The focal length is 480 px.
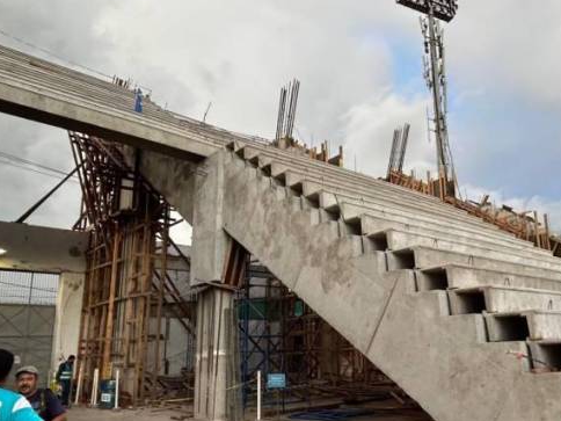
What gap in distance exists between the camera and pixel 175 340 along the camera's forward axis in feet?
67.9

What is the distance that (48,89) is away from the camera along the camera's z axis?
10.6 m

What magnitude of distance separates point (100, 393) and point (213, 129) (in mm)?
8544

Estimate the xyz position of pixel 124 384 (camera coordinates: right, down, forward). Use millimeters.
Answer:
(-4293, 4989, 14458)

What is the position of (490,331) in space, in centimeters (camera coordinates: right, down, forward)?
(224, 128, 477)

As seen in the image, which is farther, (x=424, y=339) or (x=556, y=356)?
(x=424, y=339)

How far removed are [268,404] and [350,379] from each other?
500 centimetres

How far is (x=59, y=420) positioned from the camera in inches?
160

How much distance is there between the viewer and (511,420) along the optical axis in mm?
4247

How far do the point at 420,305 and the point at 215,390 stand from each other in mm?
5913

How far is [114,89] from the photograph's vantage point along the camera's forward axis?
15586 mm

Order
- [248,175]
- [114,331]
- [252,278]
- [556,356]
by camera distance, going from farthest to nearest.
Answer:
[252,278]
[114,331]
[248,175]
[556,356]

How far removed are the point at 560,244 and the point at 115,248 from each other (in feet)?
50.3

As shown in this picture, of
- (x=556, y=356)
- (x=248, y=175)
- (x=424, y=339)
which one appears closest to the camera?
(x=556, y=356)

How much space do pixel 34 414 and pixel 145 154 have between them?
12.4m

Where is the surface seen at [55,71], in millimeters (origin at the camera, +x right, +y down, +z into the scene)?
(-5850, -3664, 14512)

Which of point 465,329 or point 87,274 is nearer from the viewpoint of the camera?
point 465,329

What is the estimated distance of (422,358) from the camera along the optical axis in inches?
213

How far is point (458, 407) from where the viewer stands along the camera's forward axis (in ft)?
15.9

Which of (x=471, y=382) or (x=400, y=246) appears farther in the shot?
(x=400, y=246)

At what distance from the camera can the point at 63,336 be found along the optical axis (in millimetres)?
17263

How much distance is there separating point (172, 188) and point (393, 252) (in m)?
8.07

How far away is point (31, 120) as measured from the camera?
10.5 meters
